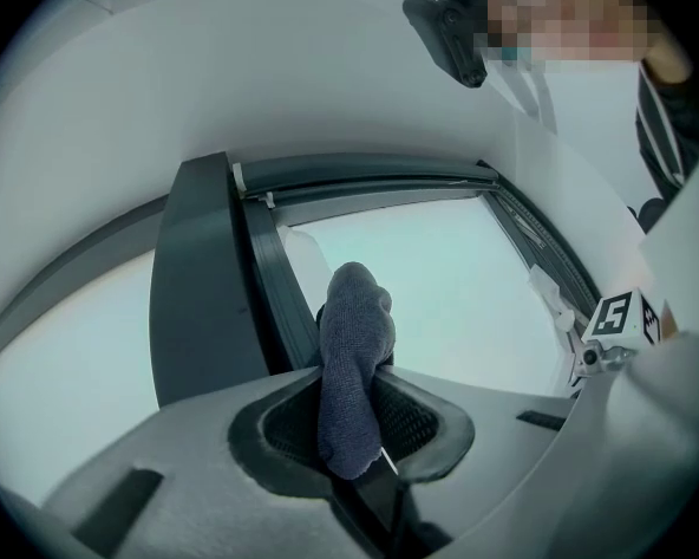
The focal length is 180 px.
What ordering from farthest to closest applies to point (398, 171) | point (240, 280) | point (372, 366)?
point (398, 171) → point (240, 280) → point (372, 366)

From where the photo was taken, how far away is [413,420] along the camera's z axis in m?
0.065

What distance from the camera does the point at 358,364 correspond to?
88mm

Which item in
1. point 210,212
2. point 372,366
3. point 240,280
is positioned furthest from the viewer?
point 210,212

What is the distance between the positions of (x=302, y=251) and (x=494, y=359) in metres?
0.448

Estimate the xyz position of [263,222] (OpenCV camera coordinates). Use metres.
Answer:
(-0.090, -0.060, 0.172)

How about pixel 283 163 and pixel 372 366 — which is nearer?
pixel 372 366

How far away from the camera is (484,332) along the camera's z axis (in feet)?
1.089

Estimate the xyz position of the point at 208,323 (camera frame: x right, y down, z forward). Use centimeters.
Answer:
(-8.5, 2.6, 8.9)

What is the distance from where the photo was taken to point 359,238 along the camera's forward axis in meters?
0.327

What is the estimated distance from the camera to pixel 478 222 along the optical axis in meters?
0.498

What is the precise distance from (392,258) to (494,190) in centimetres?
53.0

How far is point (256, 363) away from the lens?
8.6cm

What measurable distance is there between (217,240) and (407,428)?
0.174 metres

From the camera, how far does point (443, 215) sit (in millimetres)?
443

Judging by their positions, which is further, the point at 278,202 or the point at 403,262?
the point at 403,262

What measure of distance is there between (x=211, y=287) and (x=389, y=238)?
314 millimetres

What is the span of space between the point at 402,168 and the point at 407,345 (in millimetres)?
294

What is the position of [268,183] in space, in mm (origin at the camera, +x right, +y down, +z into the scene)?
(-92, -110, 179)

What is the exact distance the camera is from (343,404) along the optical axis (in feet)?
0.266

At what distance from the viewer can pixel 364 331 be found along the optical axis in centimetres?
9.4

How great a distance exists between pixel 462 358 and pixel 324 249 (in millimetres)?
327

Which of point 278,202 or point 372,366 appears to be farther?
point 278,202
